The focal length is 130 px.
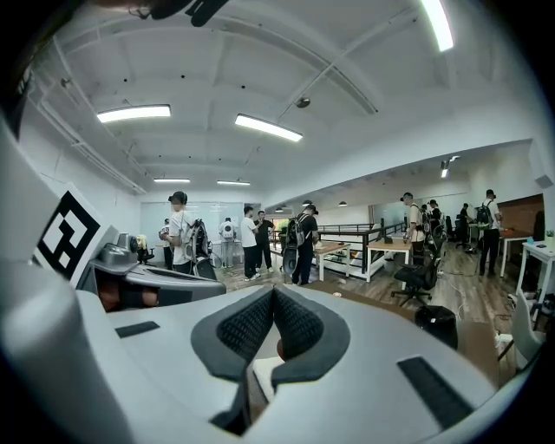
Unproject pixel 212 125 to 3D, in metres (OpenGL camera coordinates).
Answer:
(-1.495, 2.231, -2.544)

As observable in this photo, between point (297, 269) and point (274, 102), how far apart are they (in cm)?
320.4

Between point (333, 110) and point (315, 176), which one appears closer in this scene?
point (333, 110)

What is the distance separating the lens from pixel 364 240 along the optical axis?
236.8 cm

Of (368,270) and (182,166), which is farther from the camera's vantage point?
(182,166)

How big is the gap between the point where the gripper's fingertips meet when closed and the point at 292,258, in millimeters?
2105

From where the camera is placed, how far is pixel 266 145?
3.613m

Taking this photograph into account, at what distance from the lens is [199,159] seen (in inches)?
156.56

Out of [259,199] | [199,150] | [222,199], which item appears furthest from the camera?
[259,199]

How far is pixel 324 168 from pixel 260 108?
6.795ft

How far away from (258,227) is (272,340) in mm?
2875

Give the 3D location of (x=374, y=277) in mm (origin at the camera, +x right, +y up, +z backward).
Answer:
(2048, -1226, -2224)

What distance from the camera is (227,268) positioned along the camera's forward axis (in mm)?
3676

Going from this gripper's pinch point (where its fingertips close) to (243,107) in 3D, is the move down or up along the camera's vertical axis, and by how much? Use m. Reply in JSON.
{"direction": "up", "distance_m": 2.350}

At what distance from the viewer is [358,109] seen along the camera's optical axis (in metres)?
2.045

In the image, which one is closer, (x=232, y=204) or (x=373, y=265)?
(x=373, y=265)

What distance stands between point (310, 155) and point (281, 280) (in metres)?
3.458

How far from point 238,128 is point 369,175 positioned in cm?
316.7

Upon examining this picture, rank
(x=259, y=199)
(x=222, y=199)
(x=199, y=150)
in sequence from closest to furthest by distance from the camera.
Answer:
(x=199, y=150) < (x=222, y=199) < (x=259, y=199)

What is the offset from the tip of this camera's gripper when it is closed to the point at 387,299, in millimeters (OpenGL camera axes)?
(1702, -1174, -1343)

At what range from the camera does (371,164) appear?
6.911 feet

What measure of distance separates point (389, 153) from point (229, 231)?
4.115 metres

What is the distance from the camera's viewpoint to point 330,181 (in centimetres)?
302.1

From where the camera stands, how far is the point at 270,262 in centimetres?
338.2

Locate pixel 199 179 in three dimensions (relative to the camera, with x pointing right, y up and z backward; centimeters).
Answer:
(-309.2, 159.9, -478.7)

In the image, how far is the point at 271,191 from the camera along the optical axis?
566.7cm

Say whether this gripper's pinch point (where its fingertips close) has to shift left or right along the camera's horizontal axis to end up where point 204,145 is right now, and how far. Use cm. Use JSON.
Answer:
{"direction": "left", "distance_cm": 207.6}
